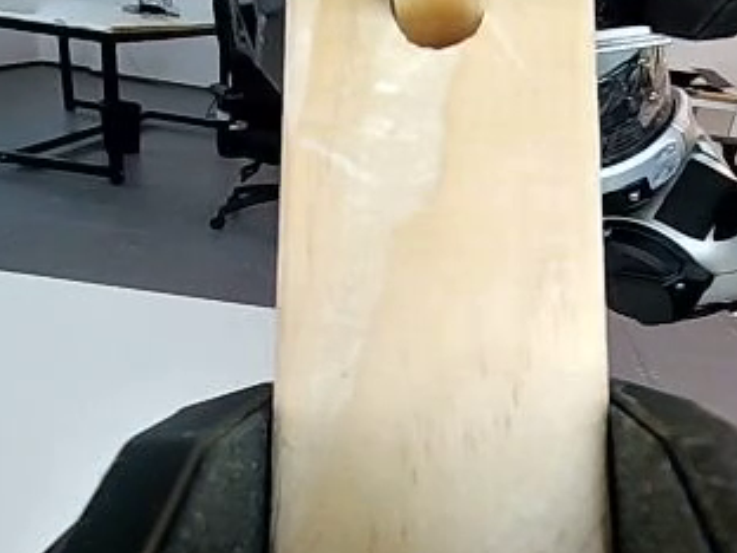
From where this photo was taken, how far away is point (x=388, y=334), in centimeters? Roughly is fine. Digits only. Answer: 8
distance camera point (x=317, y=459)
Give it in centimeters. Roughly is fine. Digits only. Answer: 8
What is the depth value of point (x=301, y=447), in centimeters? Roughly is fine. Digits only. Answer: 8
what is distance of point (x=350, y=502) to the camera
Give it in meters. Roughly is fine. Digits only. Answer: 0.08
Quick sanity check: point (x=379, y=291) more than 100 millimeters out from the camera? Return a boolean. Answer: false
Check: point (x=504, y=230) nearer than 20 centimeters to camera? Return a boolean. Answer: true
